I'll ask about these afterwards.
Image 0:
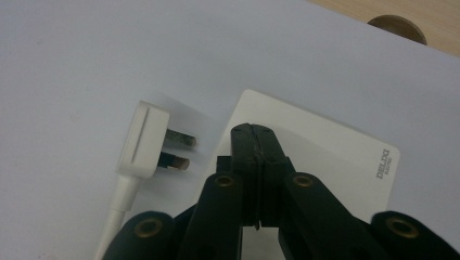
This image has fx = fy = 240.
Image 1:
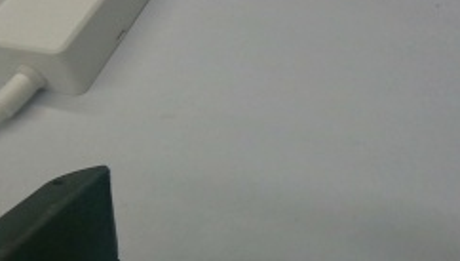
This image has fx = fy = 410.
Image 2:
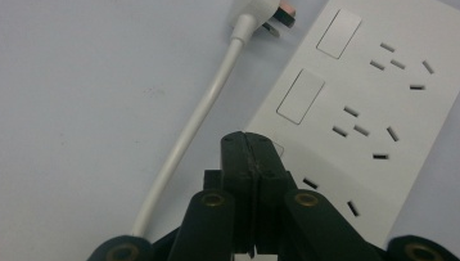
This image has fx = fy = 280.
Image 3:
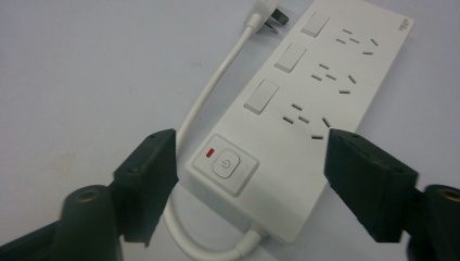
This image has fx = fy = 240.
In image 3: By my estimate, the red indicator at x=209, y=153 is 6.3 inches from the camera.
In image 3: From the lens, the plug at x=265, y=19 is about 8.4 inches away.
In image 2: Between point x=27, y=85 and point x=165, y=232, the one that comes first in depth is point x=165, y=232.
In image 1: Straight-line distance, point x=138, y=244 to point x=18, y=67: 4.5 inches.
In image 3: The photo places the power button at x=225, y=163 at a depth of 6.2 inches.
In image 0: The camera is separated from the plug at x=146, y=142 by 4.3 inches.
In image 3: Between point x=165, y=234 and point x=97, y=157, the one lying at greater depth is point x=97, y=157.
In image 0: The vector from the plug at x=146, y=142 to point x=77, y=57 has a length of 3.9 inches.
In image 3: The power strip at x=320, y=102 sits 6.8 inches from the camera.
